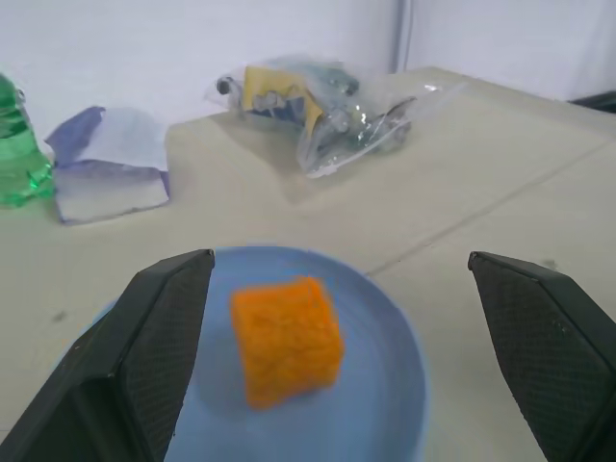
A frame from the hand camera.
**How far back from the lens is the fruit near <287, 337>?**
18.9 cm.

**What's the camera depth reading for pixel <177, 409>?**
7.7 cm.

**Range to pixel <324, 379>?**
20.6 cm.

**Tell me by how much pixel <577, 167> is farther from the camera than pixel <475, 219>.**
8.5 cm.

**Estimate the real-world distance between pixel <324, 379> and the fruit near <287, 337>.**
3.8 cm.

**what depth is pixel <182, 282> at**
8.0 cm.

**Work out how far pixel <363, 309> is from the camera's viewpoint.**
25.2 cm.

**Estimate the camera's range to pixel <217, 156>.**
46.7 cm.

